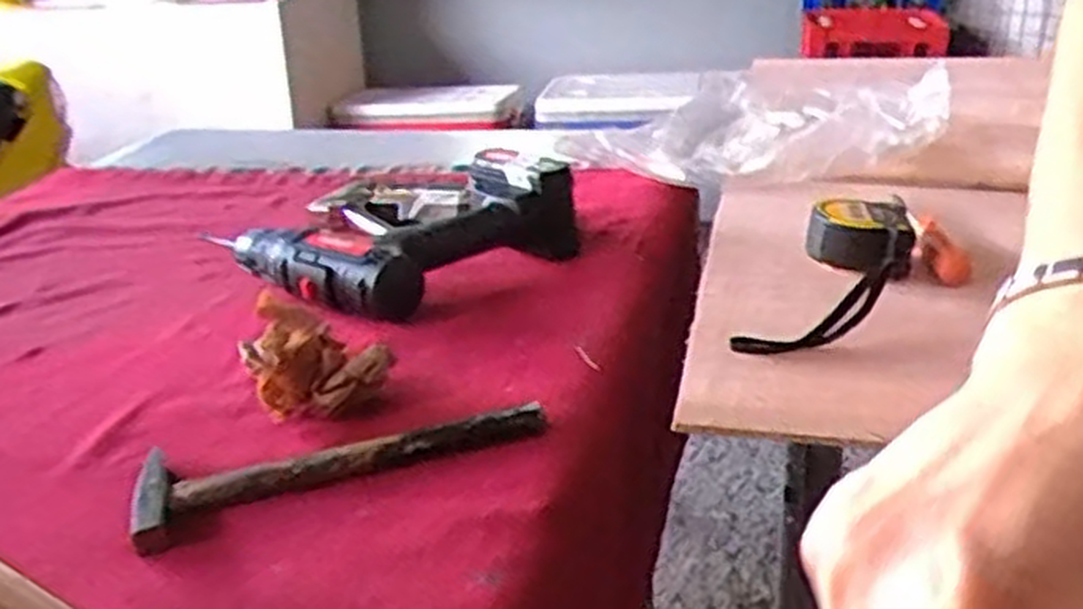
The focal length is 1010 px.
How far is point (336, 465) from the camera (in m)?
0.510
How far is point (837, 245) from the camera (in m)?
0.611
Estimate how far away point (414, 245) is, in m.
0.738
